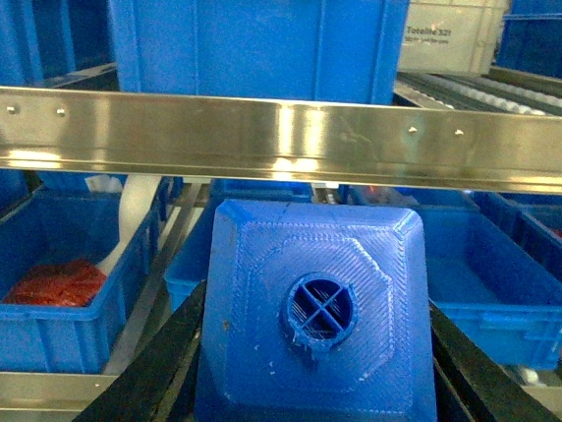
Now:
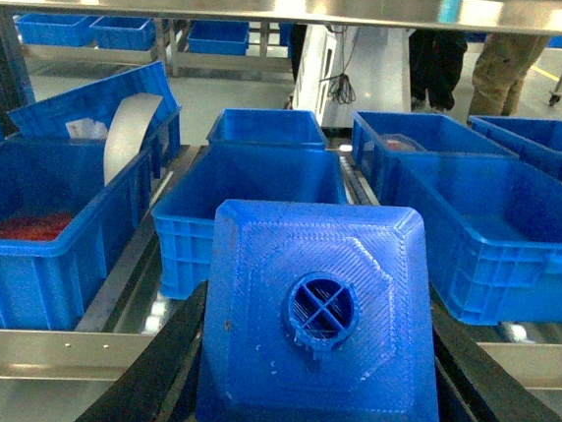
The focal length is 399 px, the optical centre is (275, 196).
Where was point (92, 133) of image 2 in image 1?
[108, 186]
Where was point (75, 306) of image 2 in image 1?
[103, 353]
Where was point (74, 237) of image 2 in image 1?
[105, 302]
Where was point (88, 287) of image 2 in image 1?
[112, 334]
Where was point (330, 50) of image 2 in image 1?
hidden
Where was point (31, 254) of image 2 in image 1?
[73, 318]
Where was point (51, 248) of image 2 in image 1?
[88, 314]
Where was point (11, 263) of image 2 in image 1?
[57, 325]
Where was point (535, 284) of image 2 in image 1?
[474, 335]
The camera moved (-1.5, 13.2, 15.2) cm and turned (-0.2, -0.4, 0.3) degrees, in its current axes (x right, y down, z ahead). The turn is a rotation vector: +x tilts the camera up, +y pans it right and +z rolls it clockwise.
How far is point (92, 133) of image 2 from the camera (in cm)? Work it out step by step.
Same point in image 1: (108, 186)
Lens distortion: small
Without the rotation = (108, 186) rotated by (0.2, 0.4, -0.3) degrees = (111, 186)
Parallax in y = 186 - 133 = 53 px
Pixels from centre = 186 - 196 = -10 px
Depth = (focal length * move down - pixels from centre * move ahead) / parallax = (399 * 13.2 - (-10) * 15.2) / 53 = (5266.8 - (-152)) / 53 = 5418.8 / 53 = 102.2 cm
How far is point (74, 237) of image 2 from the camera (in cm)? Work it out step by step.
Same point in image 1: (105, 302)
Lens distortion: small
Without the rotation = (105, 302) rotated by (0.2, 0.4, -0.3) degrees = (109, 301)
Parallax in y = 301 - 237 = 64 px
Pixels from centre = 301 - 196 = 105 px
Depth = (focal length * move down - pixels from centre * move ahead) / parallax = (399 * 13.2 - 105 * 15.2) / 64 = (5266.8 - 1596) / 64 = 3670.8 / 64 = 57.4 cm
